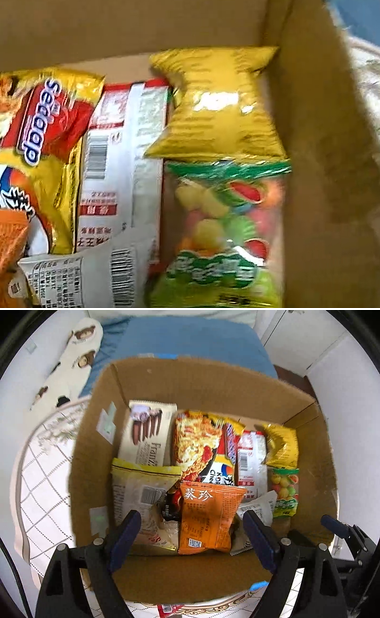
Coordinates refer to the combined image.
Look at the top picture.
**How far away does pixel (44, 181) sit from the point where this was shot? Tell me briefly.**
Looks like 19.6 cm.

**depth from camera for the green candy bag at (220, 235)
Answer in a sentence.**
The depth is 17.7 cm.

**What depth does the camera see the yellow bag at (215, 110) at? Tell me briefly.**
Somewhere near 19.1 cm.

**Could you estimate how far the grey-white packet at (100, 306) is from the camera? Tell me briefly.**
Somewhere near 15.2 cm.

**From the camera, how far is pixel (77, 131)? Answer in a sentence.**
The camera is 22.8 cm from pixel (77, 131).

